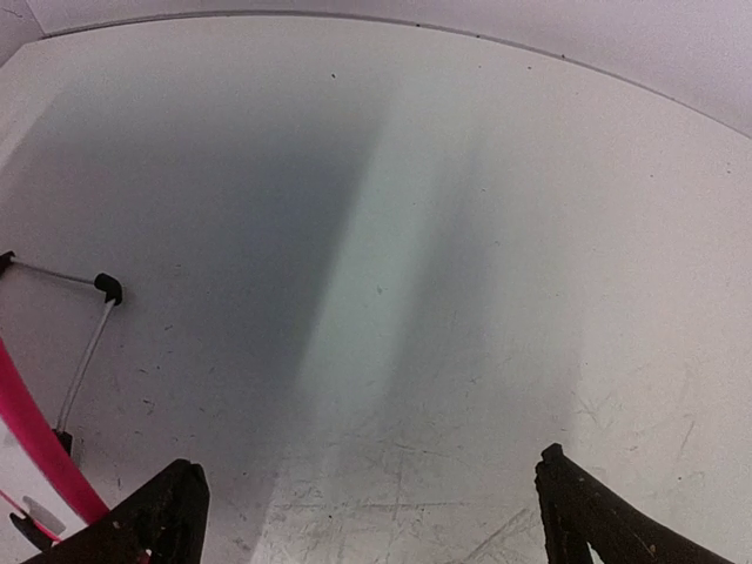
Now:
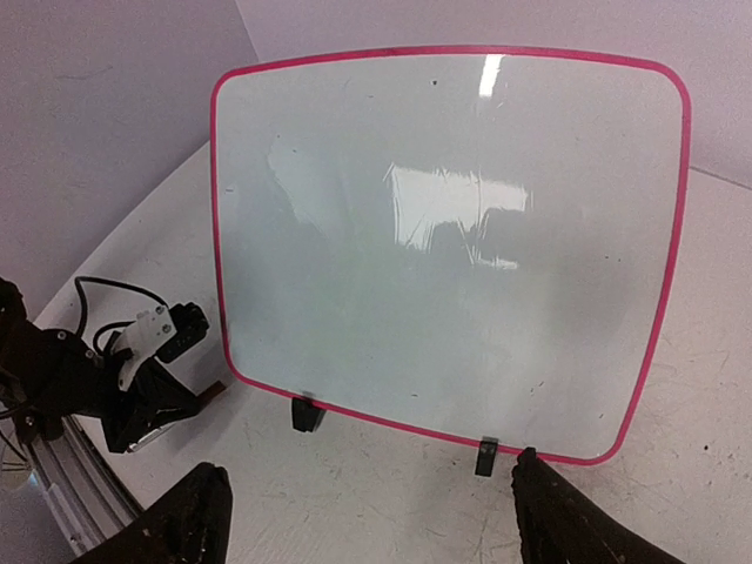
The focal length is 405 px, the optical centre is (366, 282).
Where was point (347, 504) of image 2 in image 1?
out of view
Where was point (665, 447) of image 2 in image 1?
out of view
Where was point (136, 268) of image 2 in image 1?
out of view
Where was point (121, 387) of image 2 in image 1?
moved
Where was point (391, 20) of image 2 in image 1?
out of view
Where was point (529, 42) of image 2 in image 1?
out of view
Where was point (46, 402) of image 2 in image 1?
on the gripper
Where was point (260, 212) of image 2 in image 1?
out of view
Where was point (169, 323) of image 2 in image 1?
moved
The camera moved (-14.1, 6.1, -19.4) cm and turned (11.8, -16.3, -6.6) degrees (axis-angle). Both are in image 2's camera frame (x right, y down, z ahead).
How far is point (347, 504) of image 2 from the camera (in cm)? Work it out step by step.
Same point in image 1: out of view, so can't triangulate
Estimated depth ~ 30.4 cm
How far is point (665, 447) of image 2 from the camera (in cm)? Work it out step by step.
Same point in image 1: out of view, so can't triangulate
Estimated depth ~ 26.1 cm
